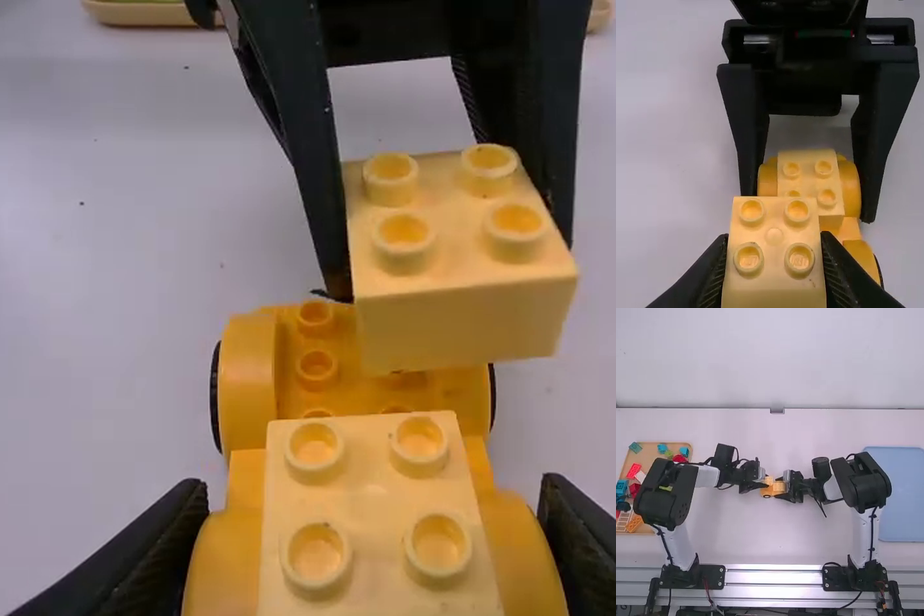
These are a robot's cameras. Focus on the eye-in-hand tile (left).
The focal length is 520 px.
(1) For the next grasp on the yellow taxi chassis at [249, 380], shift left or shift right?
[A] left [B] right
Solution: [A] left
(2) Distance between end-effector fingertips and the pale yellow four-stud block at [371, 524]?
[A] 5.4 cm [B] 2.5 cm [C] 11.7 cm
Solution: [B] 2.5 cm
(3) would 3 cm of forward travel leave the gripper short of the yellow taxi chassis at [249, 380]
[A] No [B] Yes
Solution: [A] No
